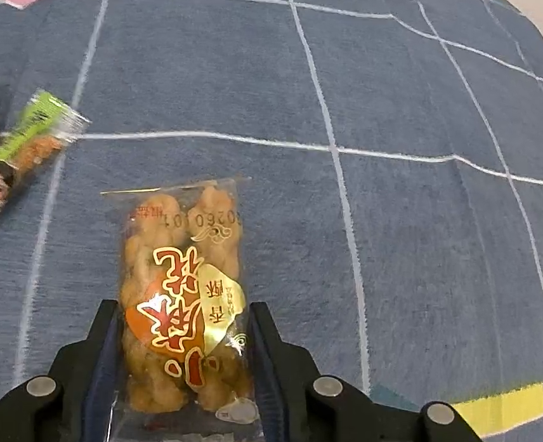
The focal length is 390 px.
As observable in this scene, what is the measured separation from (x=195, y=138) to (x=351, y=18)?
0.532ft

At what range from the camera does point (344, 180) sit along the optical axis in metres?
0.18

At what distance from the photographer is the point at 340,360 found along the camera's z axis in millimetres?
139

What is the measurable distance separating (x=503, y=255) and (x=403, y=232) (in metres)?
0.07

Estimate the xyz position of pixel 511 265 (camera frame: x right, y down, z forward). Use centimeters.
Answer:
(13.1, 2.3, 18.0)

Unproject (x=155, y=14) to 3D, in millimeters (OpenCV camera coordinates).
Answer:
(-66, -128, 209)

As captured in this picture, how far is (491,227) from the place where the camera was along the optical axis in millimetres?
188

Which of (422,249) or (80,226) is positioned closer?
(80,226)

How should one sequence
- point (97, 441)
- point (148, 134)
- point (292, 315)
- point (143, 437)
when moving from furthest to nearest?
point (148, 134) → point (292, 315) → point (143, 437) → point (97, 441)

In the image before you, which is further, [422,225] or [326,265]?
[422,225]

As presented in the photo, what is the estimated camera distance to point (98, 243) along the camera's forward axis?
0.14 meters

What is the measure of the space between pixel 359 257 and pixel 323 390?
88 mm

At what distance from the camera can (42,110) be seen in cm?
15.0

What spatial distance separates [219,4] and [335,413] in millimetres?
238

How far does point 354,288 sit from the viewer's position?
154mm

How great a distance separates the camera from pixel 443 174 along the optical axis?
0.20 m

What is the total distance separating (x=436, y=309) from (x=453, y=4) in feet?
1.02

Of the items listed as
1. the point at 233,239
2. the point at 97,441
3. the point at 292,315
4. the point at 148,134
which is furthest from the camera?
the point at 148,134

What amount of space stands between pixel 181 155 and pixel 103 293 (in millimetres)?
68

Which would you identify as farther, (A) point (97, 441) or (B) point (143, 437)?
(B) point (143, 437)

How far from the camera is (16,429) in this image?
0.05m

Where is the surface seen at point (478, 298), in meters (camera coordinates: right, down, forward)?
(0.101, 0.036, 0.166)

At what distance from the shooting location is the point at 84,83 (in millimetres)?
173
